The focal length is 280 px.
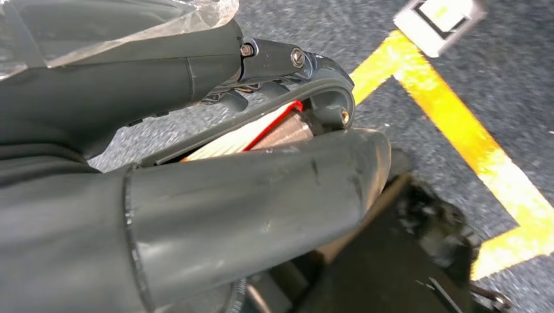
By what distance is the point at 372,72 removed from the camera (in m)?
0.637

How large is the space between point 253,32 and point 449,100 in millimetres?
494

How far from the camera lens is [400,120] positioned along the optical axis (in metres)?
0.628

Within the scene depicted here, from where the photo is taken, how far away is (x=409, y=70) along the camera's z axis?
610 mm

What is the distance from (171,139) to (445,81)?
2.512 feet

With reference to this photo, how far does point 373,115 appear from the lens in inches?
25.53

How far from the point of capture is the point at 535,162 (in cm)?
55.3

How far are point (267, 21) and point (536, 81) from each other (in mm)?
588

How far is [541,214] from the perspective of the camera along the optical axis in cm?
56.3

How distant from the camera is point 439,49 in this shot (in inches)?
22.97

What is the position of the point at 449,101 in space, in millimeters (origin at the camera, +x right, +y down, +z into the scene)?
(362, -113, 591)

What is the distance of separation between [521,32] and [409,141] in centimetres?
28.3

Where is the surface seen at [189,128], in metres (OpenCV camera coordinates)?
(-0.274, -0.080, 0.868)

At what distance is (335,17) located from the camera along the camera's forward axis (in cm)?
65.2

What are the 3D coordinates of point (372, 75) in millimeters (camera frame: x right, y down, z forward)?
(215, -179, 638)

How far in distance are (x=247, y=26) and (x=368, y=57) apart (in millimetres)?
325

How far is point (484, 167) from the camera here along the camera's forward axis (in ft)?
1.919

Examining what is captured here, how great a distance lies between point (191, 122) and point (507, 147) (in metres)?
0.793
